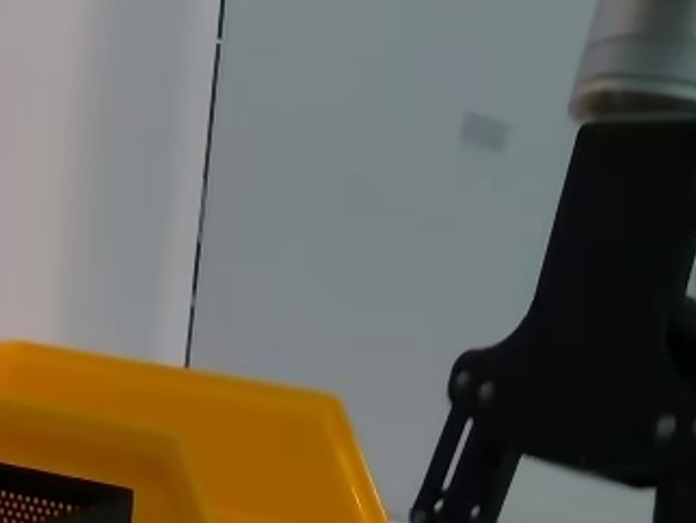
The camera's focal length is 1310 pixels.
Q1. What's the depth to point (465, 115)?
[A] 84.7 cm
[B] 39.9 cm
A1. [A] 84.7 cm

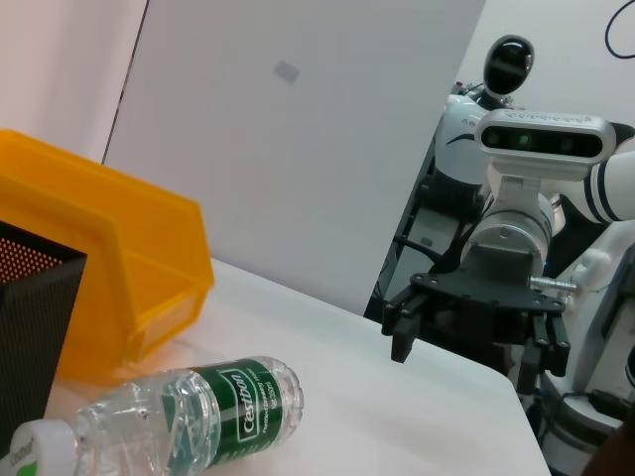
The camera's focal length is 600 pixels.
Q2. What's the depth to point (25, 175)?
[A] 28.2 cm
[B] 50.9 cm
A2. [B] 50.9 cm

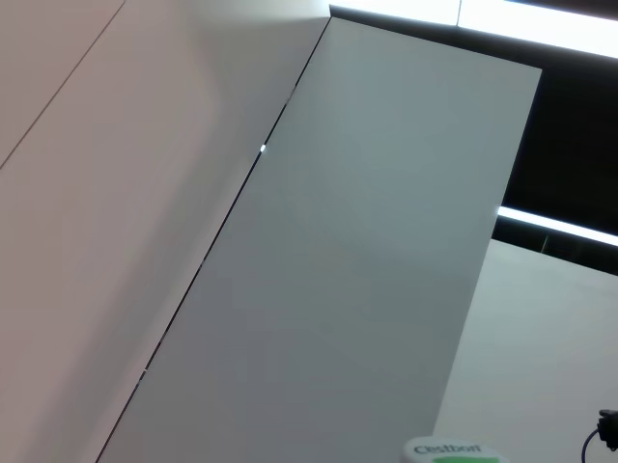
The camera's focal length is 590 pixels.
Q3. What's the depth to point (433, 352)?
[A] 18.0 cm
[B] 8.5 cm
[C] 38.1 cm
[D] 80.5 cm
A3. [D] 80.5 cm

